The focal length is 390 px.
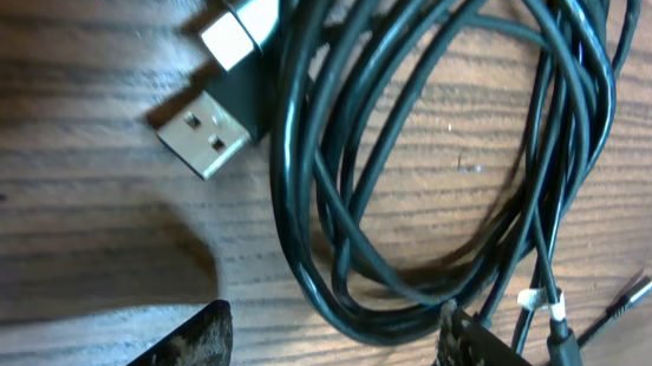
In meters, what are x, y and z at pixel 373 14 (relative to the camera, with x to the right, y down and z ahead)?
(0.011, -0.037, 0.083)

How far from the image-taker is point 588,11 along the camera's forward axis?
4.37 inches

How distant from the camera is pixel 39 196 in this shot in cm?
7.7

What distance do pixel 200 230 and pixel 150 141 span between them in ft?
0.082

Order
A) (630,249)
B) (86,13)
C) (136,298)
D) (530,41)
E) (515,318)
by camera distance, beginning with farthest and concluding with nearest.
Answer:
(630,249), (515,318), (530,41), (136,298), (86,13)

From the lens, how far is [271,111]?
0.259ft

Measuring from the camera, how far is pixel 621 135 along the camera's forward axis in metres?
0.174

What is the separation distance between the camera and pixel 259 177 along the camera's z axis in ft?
0.318

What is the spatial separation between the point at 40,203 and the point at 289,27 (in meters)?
0.060

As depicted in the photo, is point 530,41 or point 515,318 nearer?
point 530,41

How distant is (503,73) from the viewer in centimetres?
12.3

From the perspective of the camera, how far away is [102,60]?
7.3 cm

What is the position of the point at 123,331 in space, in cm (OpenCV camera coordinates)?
(-5.0, 3.7, 9.5)

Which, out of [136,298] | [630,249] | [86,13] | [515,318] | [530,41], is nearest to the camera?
[86,13]

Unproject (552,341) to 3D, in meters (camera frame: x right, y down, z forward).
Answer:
(0.085, 0.060, 0.138)

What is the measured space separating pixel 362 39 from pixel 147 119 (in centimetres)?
5.0

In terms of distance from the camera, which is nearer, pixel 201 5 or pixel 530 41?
pixel 201 5

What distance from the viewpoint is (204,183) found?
3.59 inches

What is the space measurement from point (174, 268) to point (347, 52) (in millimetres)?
66

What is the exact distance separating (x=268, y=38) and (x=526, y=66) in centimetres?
9.5

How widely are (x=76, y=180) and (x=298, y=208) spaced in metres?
0.045

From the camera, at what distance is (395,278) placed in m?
0.108

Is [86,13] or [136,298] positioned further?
[136,298]
